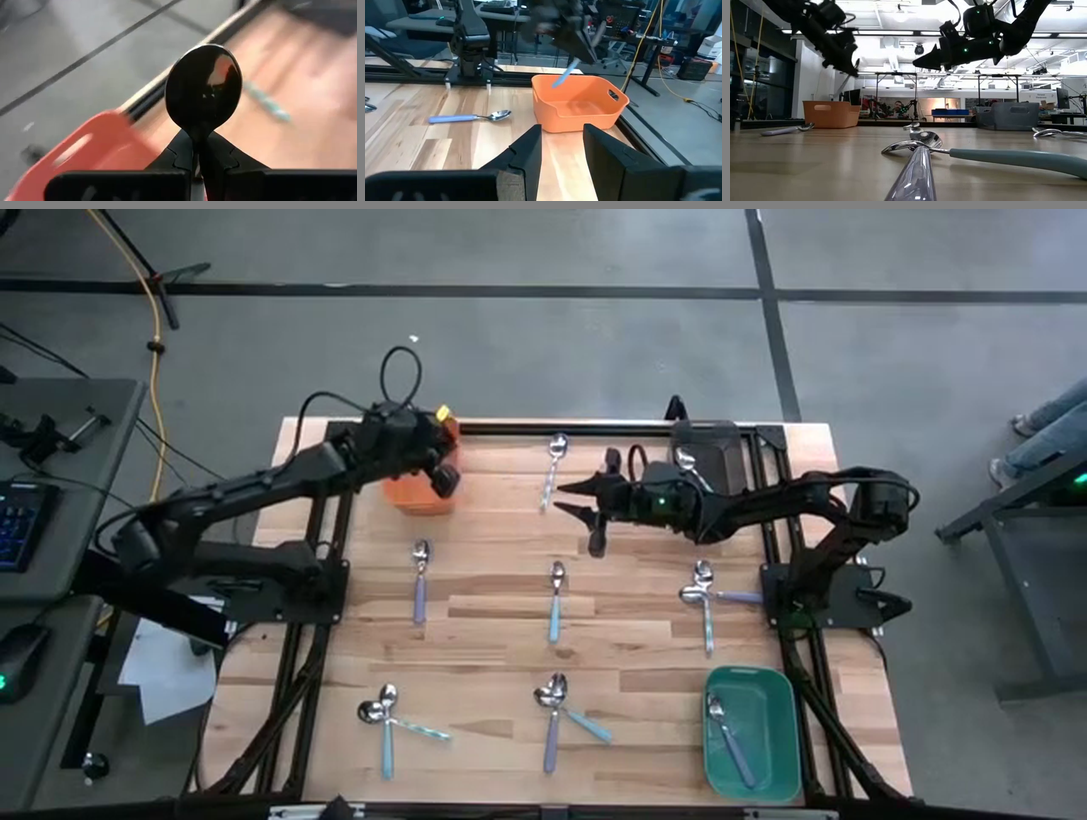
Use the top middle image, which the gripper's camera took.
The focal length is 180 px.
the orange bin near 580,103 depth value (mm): 500
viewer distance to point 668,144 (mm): 1763
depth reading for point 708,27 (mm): 4245
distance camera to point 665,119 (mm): 2205
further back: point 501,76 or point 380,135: point 501,76
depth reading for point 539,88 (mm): 453
